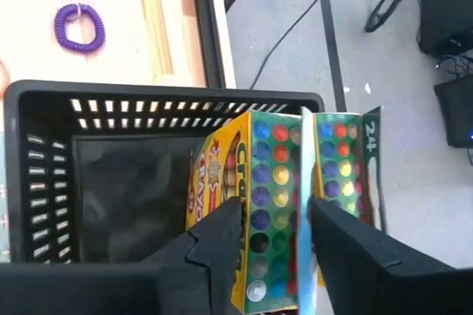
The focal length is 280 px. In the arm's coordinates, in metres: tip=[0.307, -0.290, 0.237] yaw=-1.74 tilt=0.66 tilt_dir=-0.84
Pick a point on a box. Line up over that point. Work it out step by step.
Box: pixel (245, 158)
Going straight down, the gripper lands at: (281, 207)
Offset right in the image ~ -0.015 m
Offset up in the image ~ 0.018 m
Image right, in the arm's axes = (cos(yaw), sin(yaw)) = (cos(-1.74), sin(-1.74)) = (-0.168, -0.986)
Image up, in the arm's axes = (-sin(yaw), cos(yaw)) = (0.986, -0.168)
Move = offset right * image right + offset up * image up = -0.015 * (-0.168, -0.986) + 0.018 * (0.986, -0.168) = (0.020, 0.012) m
Target = tip + move = (0.307, -0.290) + (0.020, 0.012) = (0.327, -0.278) m
Distance to move = sqrt(0.020**2 + 0.012**2) = 0.023 m
Lined up before the move (within 0.02 m)? 0.023 >= 0.02, so no
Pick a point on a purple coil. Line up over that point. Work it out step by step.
Purple coil: pixel (86, 48)
Going straight down, the gripper lands at: (281, 207)
Offset right in the image ~ -0.098 m
Offset up in the image ~ 0.162 m
Image right, in the arm's axes = (cos(yaw), sin(yaw)) = (cos(-1.74), sin(-1.74)) = (-0.168, -0.986)
Image up, in the arm's axes = (-sin(yaw), cos(yaw)) = (0.986, -0.168)
Move = offset right * image right + offset up * image up = -0.098 * (-0.168, -0.986) + 0.162 * (0.986, -0.168) = (0.176, 0.069) m
Target = tip + move = (0.307, -0.290) + (0.176, 0.069) = (0.483, -0.221) m
Distance to move = sqrt(0.176**2 + 0.069**2) = 0.189 m
Lined up before the move (within 0.02 m)? 0.189 >= 0.02, so no
